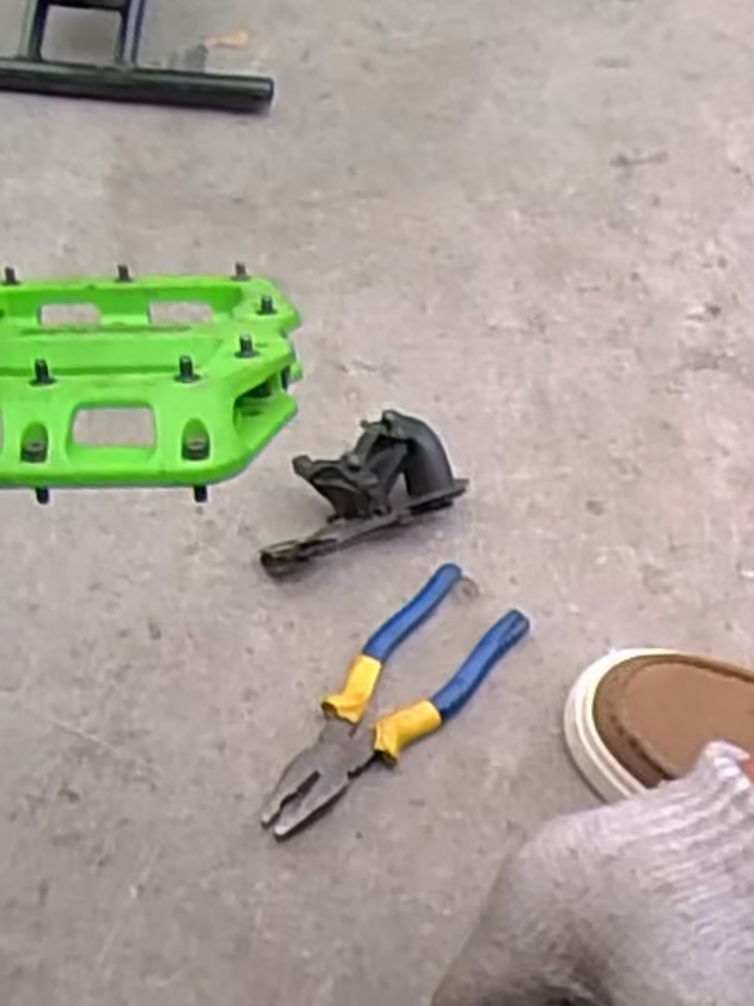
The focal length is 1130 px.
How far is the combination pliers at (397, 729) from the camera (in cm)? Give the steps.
Edges: (276, 841), (507, 612)
True span across the view ≈ 18.6 cm
Span in the image = √((507 − 276)² + (841 − 612)²) = 325 px
Depth = focal length × true span ÷ span in the image = 1130 × 18.6 ÷ 325 = 64.7 cm
